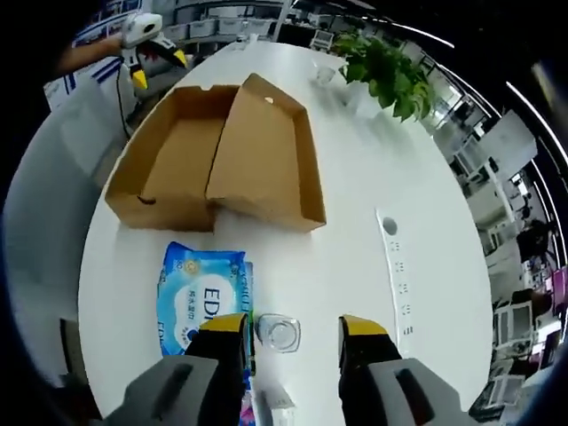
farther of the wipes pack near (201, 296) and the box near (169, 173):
the box
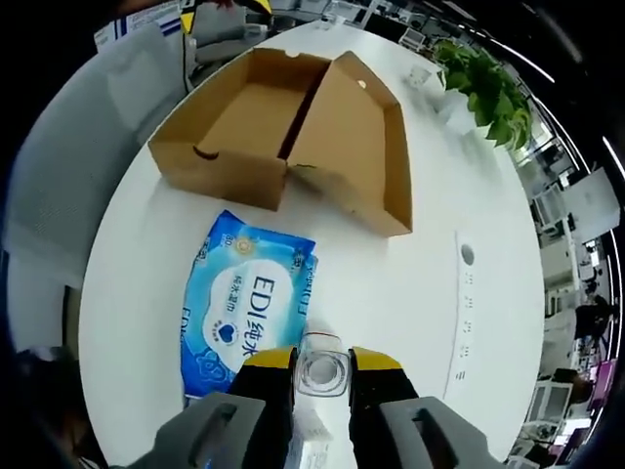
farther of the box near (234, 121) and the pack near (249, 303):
the box
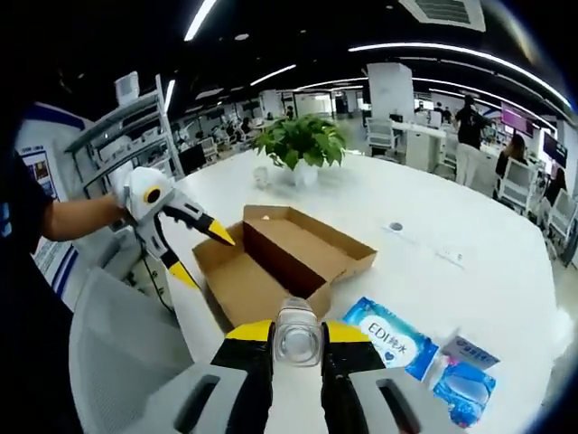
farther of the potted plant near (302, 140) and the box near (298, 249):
the potted plant
